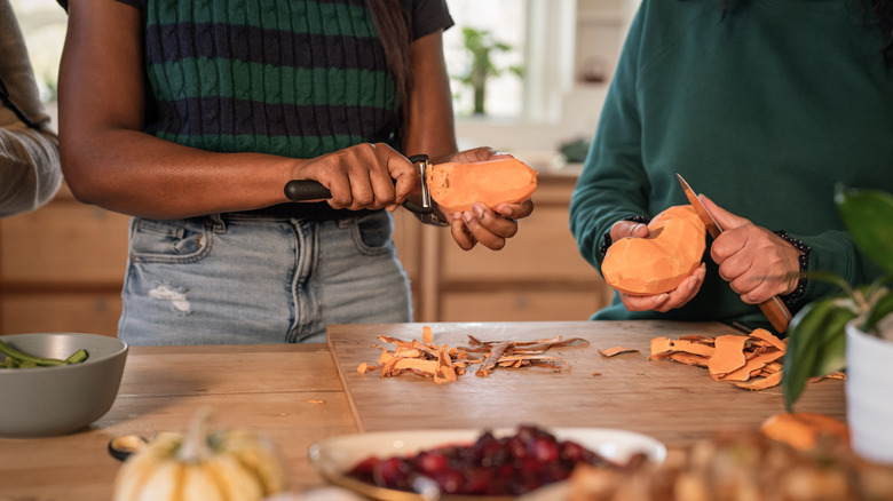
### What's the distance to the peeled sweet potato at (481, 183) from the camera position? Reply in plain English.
Seen from the camera, the peeled sweet potato at (481, 183) lies at a depth of 1.33 m.

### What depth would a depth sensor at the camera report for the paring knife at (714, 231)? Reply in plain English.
The paring knife at (714, 231) appears at a camera distance of 1.38 m.

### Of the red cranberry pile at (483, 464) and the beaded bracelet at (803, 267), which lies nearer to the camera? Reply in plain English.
Of the red cranberry pile at (483, 464) and the beaded bracelet at (803, 267), the lower depth value goes to the red cranberry pile.

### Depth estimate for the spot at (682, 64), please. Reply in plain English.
The spot at (682, 64) is at a depth of 1.54 m.

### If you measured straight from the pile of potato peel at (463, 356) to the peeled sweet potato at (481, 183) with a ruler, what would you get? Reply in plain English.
Measured point to point, the pile of potato peel at (463, 356) and the peeled sweet potato at (481, 183) are 0.19 m apart.

